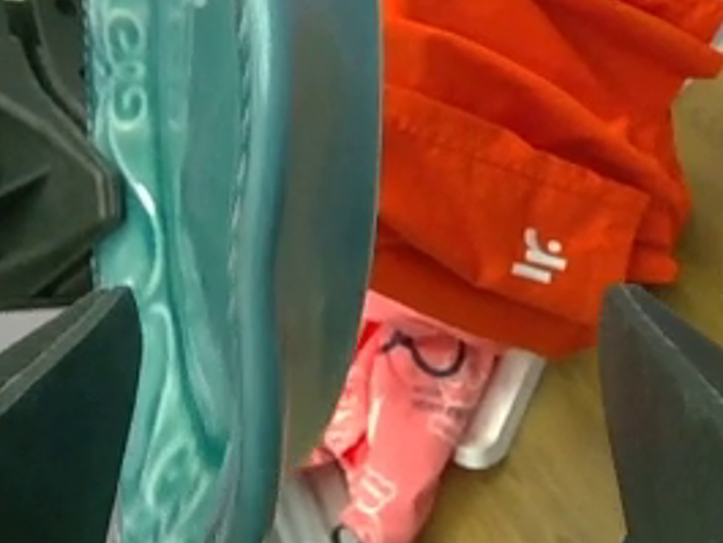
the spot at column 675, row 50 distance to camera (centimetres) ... 62.5
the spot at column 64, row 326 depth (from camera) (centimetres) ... 12.8
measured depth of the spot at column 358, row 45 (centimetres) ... 12.2
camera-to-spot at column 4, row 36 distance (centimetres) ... 32.2
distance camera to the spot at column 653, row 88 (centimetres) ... 64.9
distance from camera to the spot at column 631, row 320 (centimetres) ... 12.4
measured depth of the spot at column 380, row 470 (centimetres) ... 77.0
